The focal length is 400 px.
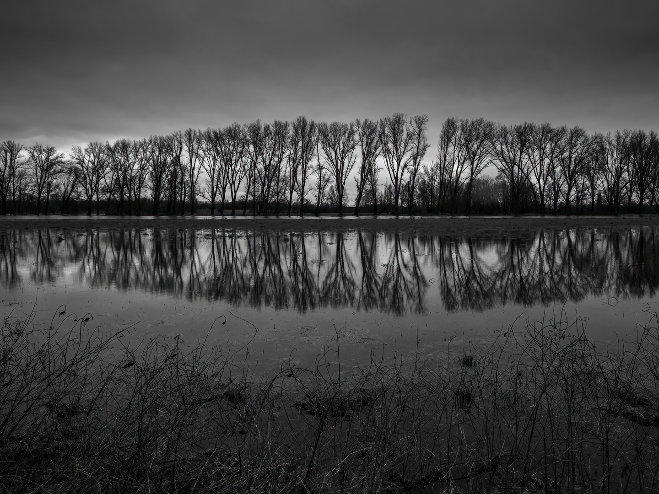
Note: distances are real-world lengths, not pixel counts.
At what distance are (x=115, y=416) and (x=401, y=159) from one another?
57927mm

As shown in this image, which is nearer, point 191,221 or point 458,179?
point 191,221

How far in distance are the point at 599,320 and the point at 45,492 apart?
7.33m

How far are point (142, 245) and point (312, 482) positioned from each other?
2109 cm

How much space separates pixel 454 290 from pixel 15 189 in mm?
98409

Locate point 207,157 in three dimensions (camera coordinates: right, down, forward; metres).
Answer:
(-18.65, -14.03, 64.48)

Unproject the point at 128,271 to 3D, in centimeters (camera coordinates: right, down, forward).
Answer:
(-626, 75, 1324)

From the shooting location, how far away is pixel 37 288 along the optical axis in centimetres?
1041

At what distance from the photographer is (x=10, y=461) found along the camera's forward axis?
124 inches

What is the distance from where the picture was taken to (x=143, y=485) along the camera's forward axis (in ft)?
8.84

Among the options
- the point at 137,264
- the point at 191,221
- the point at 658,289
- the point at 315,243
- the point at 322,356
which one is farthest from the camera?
the point at 191,221

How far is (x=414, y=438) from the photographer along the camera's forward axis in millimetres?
3331

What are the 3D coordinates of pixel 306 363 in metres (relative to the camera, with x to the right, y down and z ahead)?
(-0.28, 1.50, 5.19)

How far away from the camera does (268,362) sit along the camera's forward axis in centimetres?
527

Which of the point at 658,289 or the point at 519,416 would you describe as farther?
the point at 658,289

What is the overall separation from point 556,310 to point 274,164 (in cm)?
5824

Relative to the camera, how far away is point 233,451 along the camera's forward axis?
132 inches

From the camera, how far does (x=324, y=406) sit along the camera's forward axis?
13.1 feet

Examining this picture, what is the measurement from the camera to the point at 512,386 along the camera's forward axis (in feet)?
13.3

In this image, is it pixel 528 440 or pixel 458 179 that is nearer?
pixel 528 440

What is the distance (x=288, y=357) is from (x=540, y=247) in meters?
16.5

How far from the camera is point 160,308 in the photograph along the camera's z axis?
8.29 meters

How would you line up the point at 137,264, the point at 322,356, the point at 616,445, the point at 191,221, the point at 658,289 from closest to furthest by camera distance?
the point at 616,445, the point at 322,356, the point at 658,289, the point at 137,264, the point at 191,221
